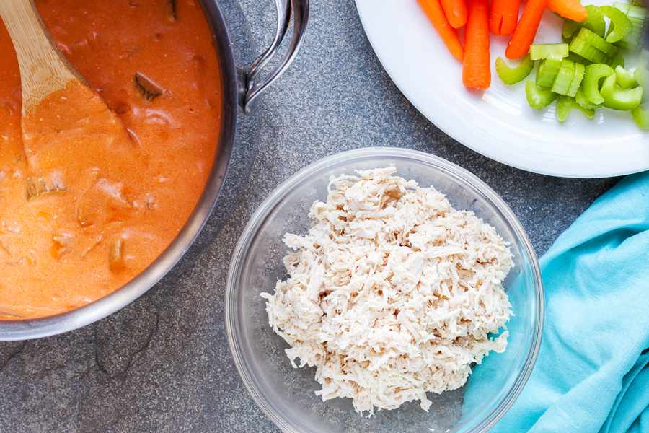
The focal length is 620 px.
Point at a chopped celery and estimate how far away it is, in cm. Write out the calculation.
Location: (619, 95)
Edges: (601, 89), (639, 102)
Span in the image = sqrt((639 - 601)^2 + (102 - 89)^2) = 40 px
True span ≈ 2.6 cm
Depth = focal length * true span / span in the image = 620 * 2.6 / 40 = 40.3 cm
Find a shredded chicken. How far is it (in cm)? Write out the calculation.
Location: (391, 291)
Edges: (287, 354), (495, 231)
Span in the image = sqrt((495 - 287)^2 + (354 - 231)^2) = 242 px
True span ≈ 13.8 cm
Depth = focal length * true span / span in the image = 620 * 13.8 / 242 = 35.4 cm
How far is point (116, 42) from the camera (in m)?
0.320
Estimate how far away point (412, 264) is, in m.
0.348
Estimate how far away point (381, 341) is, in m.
0.340
